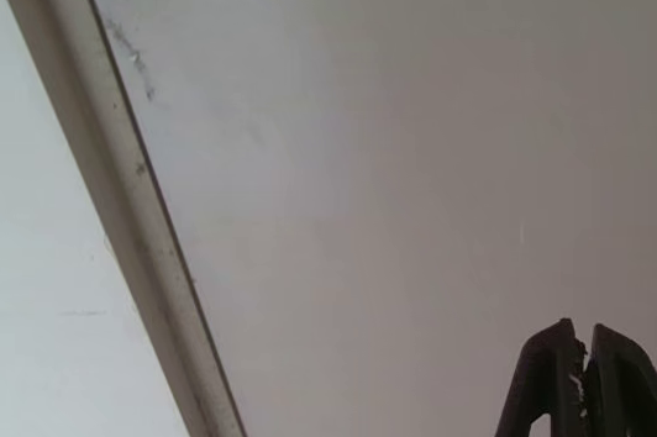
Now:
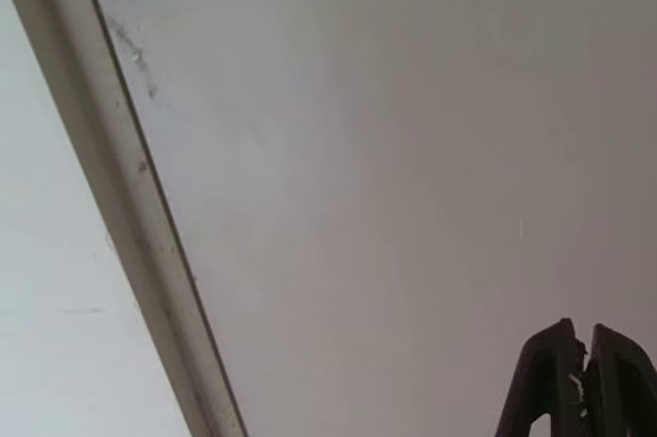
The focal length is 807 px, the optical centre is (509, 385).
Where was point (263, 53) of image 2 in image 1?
[262, 55]
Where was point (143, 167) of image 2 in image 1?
[142, 169]
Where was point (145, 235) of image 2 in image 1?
[143, 237]
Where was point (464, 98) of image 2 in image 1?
[465, 100]
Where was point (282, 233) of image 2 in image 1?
[281, 236]
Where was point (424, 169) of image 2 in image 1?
[424, 172]
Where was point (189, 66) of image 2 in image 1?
[187, 68]
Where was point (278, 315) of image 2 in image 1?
[277, 318]
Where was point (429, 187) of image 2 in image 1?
[429, 189]
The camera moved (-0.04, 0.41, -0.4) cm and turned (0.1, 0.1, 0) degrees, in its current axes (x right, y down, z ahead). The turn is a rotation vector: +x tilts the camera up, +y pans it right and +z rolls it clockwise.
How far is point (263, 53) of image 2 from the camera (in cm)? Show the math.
In image 1: (262, 55)
Lens distortion: small
Corrected for the turn = (262, 55) rotated by (-0.1, -0.1, 0) degrees = (261, 56)
Parallax in y = 56 - 53 = 3 px, too small to triangulate
Depth: about 51.0 cm
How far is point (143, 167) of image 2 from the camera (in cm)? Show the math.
In image 1: (142, 169)
Lens distortion: small
Corrected for the turn = (142, 169) rotated by (-0.1, -0.1, 0) degrees = (140, 170)
Parallax in x = 140 - 143 = -3 px, too small to triangulate
Depth: about 56.2 cm
